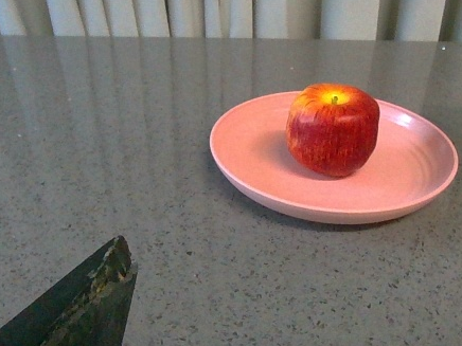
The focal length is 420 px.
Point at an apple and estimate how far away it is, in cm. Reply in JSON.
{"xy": [332, 125], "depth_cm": 29.7}
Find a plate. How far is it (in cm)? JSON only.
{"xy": [412, 165], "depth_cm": 34.9}
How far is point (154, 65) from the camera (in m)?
0.591
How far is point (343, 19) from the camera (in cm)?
70.3
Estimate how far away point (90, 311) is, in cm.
7.8
